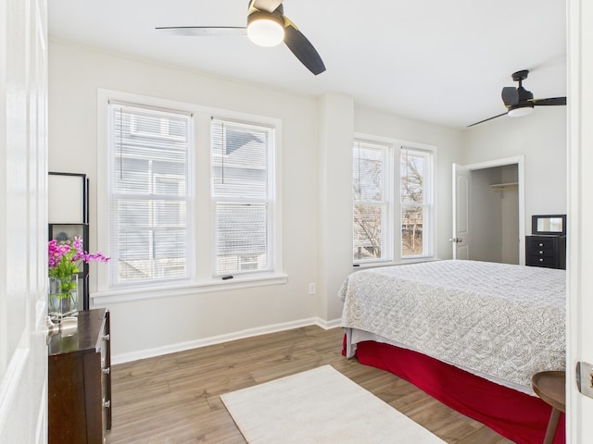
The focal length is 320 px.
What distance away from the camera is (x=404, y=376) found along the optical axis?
251 cm

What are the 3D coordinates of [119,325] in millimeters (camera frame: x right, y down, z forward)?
(-1593, 927, 2848)

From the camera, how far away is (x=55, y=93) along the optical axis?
2.62 m

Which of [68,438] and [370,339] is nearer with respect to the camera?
[68,438]

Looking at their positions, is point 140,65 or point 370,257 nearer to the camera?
point 140,65

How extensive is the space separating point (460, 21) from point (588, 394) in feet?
8.95

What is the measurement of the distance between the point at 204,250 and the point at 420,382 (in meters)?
2.26

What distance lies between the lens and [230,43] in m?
2.72

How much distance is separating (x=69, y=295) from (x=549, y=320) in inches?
103

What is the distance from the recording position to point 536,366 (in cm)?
167

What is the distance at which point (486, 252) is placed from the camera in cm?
548

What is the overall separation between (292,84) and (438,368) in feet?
10.1

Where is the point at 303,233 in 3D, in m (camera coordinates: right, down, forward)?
(0.08, 0.14, 3.85)

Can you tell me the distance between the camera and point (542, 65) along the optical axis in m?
3.08

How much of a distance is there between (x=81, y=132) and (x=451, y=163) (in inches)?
200

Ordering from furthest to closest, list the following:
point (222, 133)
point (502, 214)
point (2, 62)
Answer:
point (502, 214)
point (222, 133)
point (2, 62)

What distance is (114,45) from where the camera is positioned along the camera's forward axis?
2.73m

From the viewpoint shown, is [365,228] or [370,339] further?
[365,228]

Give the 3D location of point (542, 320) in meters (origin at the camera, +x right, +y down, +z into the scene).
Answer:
(1.33, 0.53, 1.71)

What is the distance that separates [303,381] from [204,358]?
1011 mm

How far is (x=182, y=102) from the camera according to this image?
3135mm

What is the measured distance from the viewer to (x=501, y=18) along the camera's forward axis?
2.39 metres

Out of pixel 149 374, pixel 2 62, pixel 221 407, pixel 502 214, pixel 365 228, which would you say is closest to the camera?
pixel 2 62
